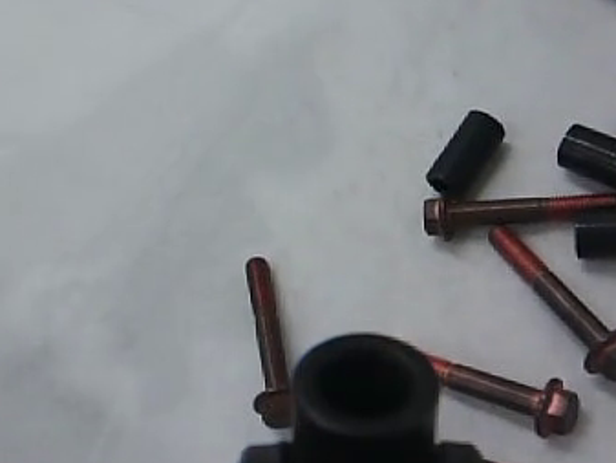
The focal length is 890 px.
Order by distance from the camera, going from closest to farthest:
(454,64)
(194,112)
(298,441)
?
(298,441), (454,64), (194,112)

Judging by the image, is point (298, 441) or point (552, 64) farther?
point (552, 64)

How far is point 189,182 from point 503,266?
157mm

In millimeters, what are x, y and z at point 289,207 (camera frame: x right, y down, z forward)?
(-8, -10, 397)

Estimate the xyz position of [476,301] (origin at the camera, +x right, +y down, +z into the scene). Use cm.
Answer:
(6.5, 2.7, 34.4)

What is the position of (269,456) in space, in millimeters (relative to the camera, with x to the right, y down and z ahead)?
(-5, 28, 112)

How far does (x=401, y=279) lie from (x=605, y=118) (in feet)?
0.344

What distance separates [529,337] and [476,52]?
13.7cm

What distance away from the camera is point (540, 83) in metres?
0.377

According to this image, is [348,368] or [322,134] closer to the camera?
[348,368]

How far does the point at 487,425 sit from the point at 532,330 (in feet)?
0.129

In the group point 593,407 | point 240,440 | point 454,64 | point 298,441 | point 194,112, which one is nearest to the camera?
point 298,441

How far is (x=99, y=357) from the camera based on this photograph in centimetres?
39.8

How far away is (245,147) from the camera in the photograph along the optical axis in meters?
0.423

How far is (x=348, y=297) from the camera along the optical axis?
0.366 meters

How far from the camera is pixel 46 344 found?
41.2 centimetres

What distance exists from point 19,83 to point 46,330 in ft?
0.517

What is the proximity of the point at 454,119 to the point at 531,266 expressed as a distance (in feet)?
0.274

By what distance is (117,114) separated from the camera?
464 mm

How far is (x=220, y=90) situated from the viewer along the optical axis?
1.462 feet

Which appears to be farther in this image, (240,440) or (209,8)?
(209,8)

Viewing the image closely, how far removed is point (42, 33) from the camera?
1.689 feet

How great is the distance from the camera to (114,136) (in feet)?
1.502
